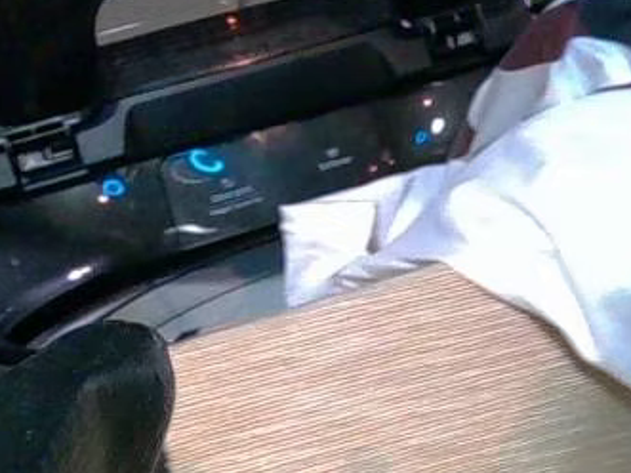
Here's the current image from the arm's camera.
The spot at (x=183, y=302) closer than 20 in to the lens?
No.
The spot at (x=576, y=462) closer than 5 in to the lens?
No.
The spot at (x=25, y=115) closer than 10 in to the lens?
No.
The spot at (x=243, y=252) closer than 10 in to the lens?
No.
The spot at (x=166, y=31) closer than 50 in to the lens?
Yes.
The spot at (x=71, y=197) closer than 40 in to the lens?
Yes.
